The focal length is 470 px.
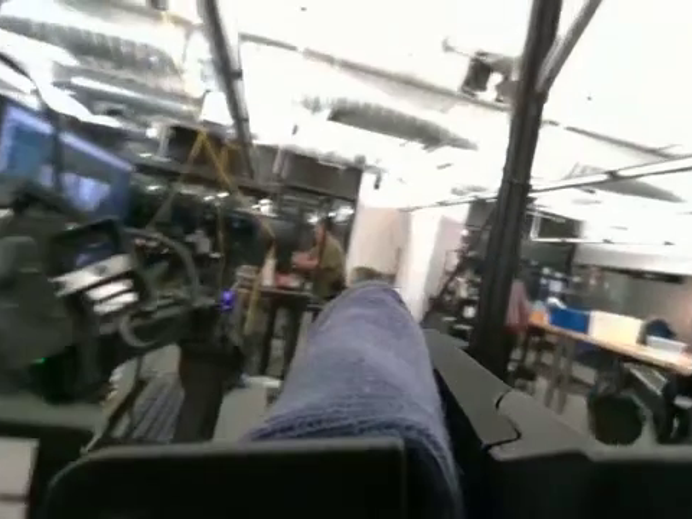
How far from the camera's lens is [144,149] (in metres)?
4.810

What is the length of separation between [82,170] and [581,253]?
203.91 inches

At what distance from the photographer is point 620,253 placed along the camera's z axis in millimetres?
4968

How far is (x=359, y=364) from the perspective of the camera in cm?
6.8

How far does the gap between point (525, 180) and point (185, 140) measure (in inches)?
186.36

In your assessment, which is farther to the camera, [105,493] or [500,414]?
[500,414]

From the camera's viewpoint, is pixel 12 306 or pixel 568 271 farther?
pixel 568 271

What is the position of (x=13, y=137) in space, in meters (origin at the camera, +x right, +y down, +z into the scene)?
(-0.562, -0.206, 0.813)

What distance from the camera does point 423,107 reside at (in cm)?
430.7

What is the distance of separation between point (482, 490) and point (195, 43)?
4472 mm

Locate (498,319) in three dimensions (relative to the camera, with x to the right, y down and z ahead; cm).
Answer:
(20.8, 8.1, 62.4)

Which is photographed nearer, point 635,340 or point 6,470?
point 6,470

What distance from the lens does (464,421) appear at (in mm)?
66

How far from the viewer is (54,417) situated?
908 millimetres

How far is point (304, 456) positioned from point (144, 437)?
108.0 centimetres

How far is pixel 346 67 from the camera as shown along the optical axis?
4012mm

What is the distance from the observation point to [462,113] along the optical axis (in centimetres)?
428.1

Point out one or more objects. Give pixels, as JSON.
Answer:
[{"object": "navy cloth", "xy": [379, 431]}]
